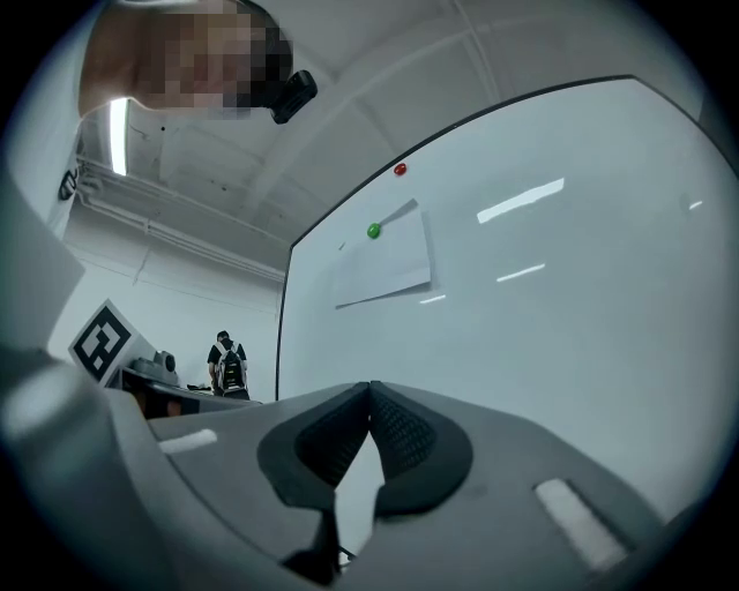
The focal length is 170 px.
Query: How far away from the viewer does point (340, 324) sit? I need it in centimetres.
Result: Approximately 32.5 cm.
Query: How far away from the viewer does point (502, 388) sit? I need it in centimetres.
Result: Approximately 13.9 cm.
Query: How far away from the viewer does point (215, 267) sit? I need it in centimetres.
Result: Approximately 238.5 cm.
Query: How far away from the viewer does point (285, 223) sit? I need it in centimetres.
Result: Approximately 297.4 cm.
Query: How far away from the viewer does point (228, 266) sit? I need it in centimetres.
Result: Approximately 255.7 cm.
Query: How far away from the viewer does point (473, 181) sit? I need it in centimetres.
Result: Approximately 21.2 cm.
